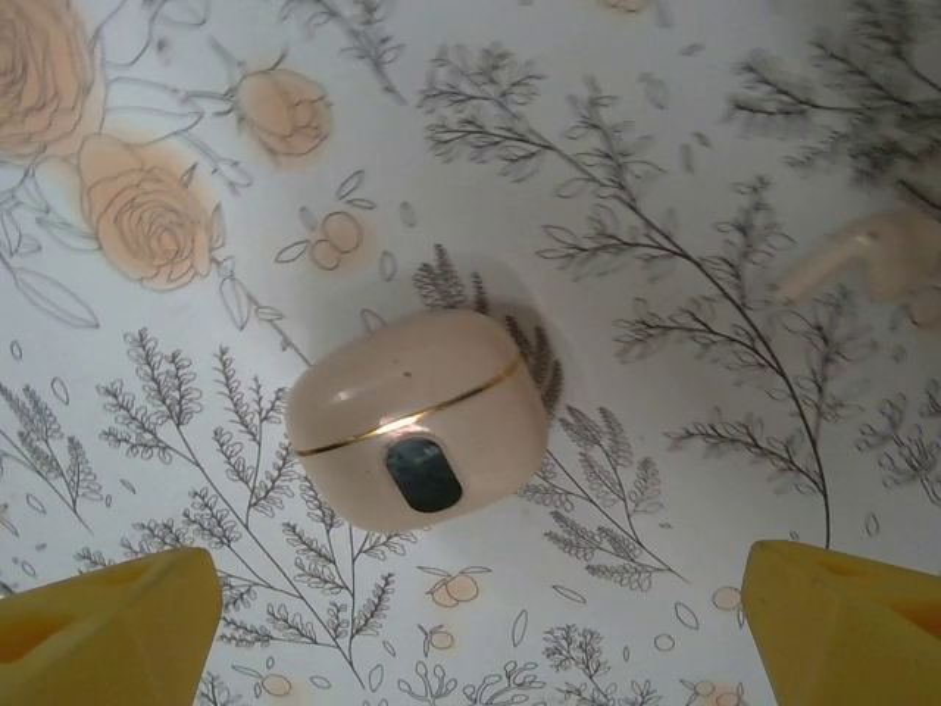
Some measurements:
Prompt: How far forward is the charging case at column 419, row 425, measured from the fingertips along where the gripper points? Round it.
Response: 0.03 metres.

Prompt: How far forward is the earbud at column 897, row 243, measured from the fingertips along where the gripper points? Round it.
Response: 0.05 metres.

Prompt: How far is the earbud at column 897, row 243 displaced sideways from the gripper fingers? Round it.
Response: Right 0.09 metres.

Prompt: Left or right: which way must the jaws travel to line up with the charging case?
Response: Left.

